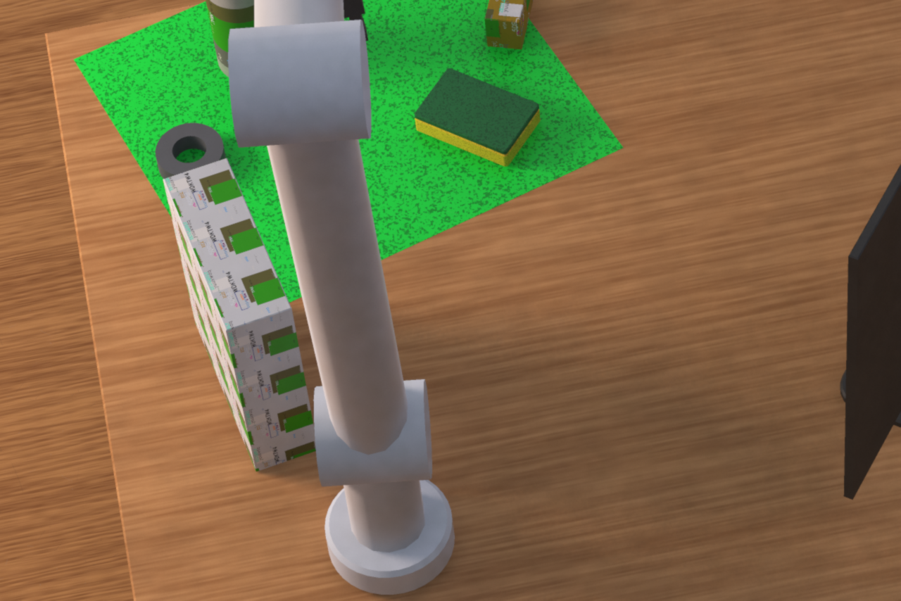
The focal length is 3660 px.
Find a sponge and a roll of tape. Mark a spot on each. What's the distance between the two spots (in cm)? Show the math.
Sponge: pixel (477, 117), depth ≈ 336.6 cm
Roll of tape: pixel (185, 141), depth ≈ 339.2 cm
Offset across the image ≈ 27.2 cm
Depth offset = 339.2 - 336.6 = 2.6 cm
Straight-line distance = sqrt(offset across the image^2 + depth offset^2) = sqrt(27.2^2 + 2.6^2) = 27.3 cm
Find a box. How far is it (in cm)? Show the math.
Location: (241, 314)
Opposite edges: (185, 171), (299, 456)
Apparent size = sqrt((299 - 185)^2 + (456 - 171)^2) = 307 px
True size ≈ 27.1 cm
Distance = focal length * true size / apparent size = 3660 * 27.1 / 307 = 323.1 cm
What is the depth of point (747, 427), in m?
3.17
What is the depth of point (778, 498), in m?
3.12
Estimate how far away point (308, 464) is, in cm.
318.1
